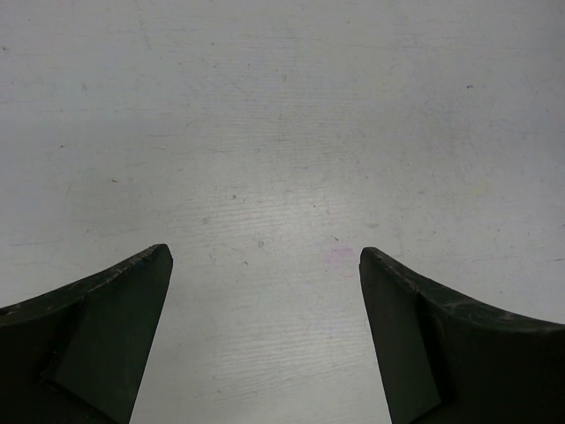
[INFO] closer to camera (the surface at column 530, row 246 vs the surface at column 116, row 237): The surface at column 116, row 237
[INFO] the surface at column 97, row 305 z-depth: 0.092 m
[INFO] lens-to-surface at column 458, row 41 distance: 0.356 m
[INFO] depth order the surface at column 164, row 149 vs the surface at column 450, row 123 - farther: The surface at column 450, row 123
